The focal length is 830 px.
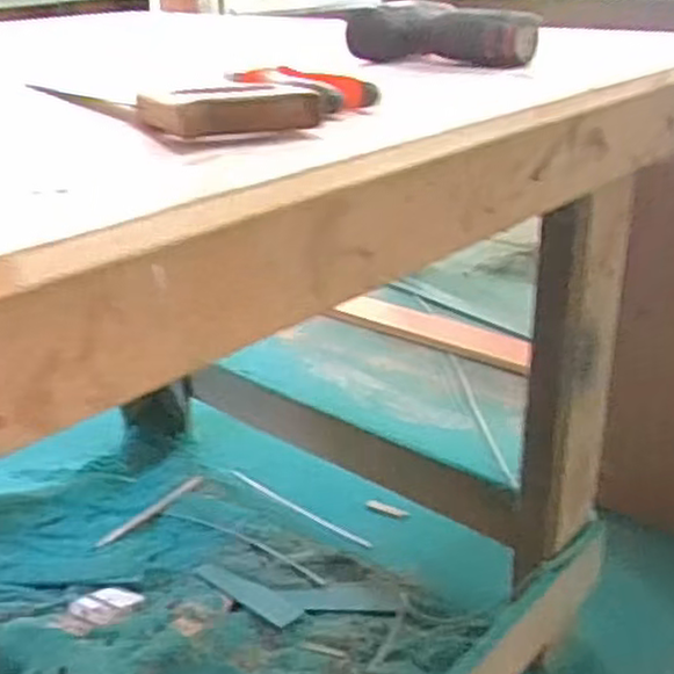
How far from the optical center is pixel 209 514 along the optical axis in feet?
4.76

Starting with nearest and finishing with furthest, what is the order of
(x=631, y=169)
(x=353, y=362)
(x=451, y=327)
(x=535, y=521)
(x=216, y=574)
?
(x=631, y=169) < (x=535, y=521) < (x=216, y=574) < (x=353, y=362) < (x=451, y=327)

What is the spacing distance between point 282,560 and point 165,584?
18.6cm

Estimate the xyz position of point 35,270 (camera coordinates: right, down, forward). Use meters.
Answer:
(-0.118, -0.026, 0.327)

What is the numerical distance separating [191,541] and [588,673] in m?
0.65

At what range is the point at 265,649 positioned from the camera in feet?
3.88

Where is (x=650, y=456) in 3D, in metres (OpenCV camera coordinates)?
(0.595, 0.227, 1.564)

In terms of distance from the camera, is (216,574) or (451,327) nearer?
(216,574)

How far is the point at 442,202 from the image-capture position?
619mm

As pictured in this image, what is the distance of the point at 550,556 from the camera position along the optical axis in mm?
1050

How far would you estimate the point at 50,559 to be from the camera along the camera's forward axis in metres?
1.33

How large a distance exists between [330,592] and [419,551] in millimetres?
192

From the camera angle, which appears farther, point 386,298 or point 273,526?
point 386,298

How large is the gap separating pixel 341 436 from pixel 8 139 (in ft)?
3.77

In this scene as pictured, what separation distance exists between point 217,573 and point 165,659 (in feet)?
0.61

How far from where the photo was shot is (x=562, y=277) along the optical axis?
0.94m

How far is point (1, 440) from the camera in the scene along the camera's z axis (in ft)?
1.33

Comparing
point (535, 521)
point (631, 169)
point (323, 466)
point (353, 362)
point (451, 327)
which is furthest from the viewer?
point (451, 327)

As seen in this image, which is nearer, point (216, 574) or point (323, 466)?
point (216, 574)

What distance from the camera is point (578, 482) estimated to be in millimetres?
1038

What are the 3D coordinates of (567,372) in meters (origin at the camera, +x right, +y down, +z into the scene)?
(0.269, 0.042, 0.961)

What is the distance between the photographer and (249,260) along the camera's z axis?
487 millimetres

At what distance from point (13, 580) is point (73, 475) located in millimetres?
325
